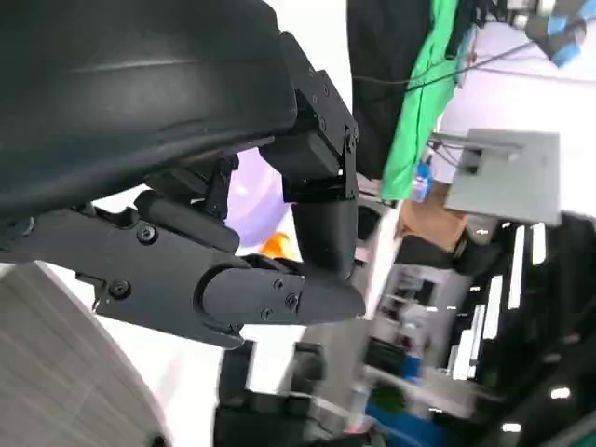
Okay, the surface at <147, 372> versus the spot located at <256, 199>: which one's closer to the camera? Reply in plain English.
It's the surface at <147, 372>.
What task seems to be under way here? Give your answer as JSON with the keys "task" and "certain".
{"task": "a robot gripper working near tableware on a white surface", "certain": false}
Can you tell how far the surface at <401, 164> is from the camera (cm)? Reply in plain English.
Estimated at 93.1 cm.
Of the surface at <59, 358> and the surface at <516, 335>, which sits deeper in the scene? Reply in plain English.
That's the surface at <516, 335>.
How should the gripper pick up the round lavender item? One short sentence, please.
Grip it gently by the rim and keep it level, so that anything on it doesn't slide off.
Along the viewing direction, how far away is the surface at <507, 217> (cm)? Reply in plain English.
About 119.9 cm from the camera.
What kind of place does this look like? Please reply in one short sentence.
It looks like an indoor workshop or lab with a white work surface and bright strip lights.
